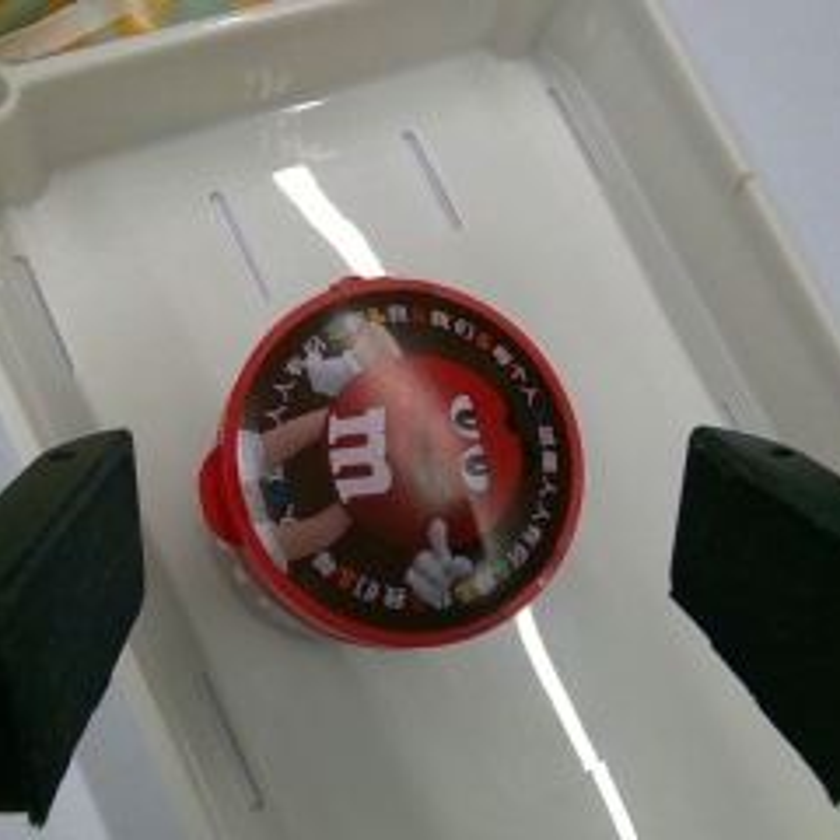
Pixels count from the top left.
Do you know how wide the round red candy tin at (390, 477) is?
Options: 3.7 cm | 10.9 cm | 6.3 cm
6.3 cm
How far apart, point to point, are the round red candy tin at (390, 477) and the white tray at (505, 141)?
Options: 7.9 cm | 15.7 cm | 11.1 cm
15.7 cm
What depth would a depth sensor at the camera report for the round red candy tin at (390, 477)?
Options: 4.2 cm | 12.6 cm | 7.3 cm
12.6 cm
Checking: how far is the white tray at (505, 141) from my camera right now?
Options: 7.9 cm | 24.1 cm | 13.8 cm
24.1 cm
